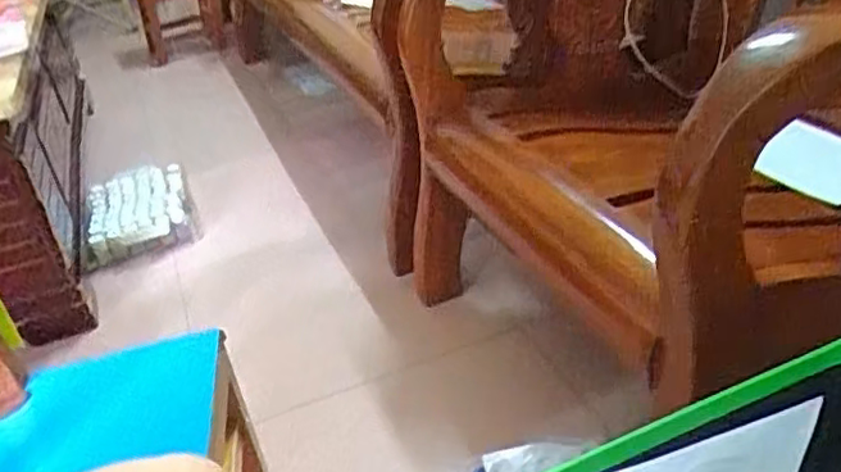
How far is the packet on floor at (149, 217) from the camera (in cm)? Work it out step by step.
Edge pixels: (83, 241), (195, 206)
Physical size ≈ 26.6 cm
Apparent size = √((195 − 83)² + (241 − 206)²) = 117 px
Focal length ≈ 760 px
Depth = focal length × physical size ÷ apparent size = 760 × 26.6 ÷ 117 = 172.8 cm
